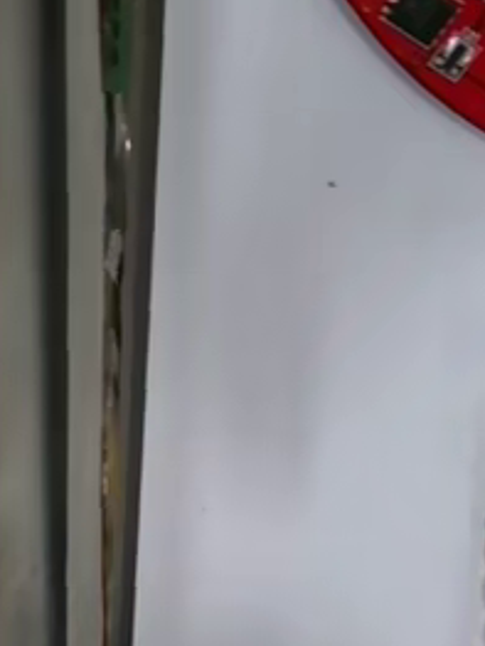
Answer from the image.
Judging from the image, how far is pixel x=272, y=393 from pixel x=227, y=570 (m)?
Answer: 0.027 meters
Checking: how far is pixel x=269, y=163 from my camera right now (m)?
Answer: 0.110 meters
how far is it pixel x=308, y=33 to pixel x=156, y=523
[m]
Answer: 0.064 meters
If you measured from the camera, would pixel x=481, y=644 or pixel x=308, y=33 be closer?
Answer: Pixel x=308, y=33
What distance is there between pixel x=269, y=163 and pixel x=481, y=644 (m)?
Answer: 0.072 meters
